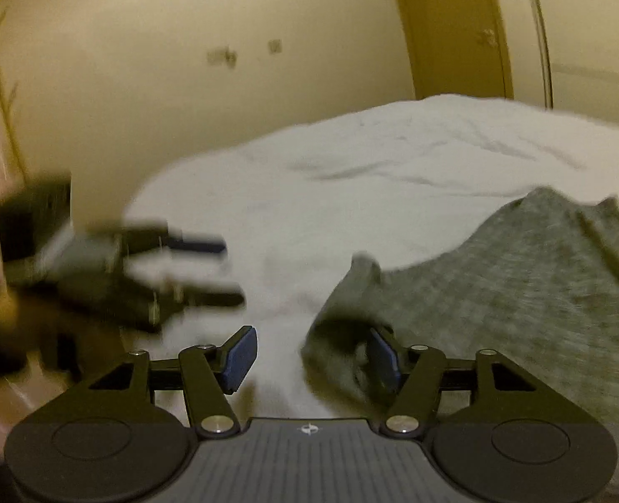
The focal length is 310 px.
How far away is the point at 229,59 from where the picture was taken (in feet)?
5.206

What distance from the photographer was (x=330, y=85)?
2.048 meters

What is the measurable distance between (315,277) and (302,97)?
1975 millimetres

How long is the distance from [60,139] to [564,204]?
1873 millimetres

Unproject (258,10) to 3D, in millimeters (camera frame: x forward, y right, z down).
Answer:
(1571, -328, -1551)

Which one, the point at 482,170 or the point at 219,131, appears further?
the point at 219,131

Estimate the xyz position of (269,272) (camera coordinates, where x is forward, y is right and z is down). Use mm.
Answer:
(299, -39, 20)

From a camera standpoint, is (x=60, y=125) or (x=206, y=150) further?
(x=206, y=150)

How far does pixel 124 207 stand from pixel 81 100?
650 mm

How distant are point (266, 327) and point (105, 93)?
1699 millimetres

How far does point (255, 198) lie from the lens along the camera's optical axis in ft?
1.659

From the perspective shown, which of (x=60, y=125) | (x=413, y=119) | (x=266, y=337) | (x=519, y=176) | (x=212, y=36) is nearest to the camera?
(x=266, y=337)

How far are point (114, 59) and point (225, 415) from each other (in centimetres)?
186.6

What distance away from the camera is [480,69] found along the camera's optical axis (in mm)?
2053

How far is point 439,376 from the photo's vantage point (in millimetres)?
77

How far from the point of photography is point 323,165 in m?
0.588

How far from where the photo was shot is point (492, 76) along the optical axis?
78.50 inches

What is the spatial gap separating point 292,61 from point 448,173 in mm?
1822

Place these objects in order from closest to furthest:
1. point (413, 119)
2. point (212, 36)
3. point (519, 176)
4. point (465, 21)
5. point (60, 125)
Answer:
1. point (519, 176)
2. point (413, 119)
3. point (60, 125)
4. point (212, 36)
5. point (465, 21)

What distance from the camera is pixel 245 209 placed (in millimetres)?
468

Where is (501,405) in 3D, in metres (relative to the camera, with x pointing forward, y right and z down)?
(0.055, 0.044, 0.034)

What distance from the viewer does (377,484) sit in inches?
1.53
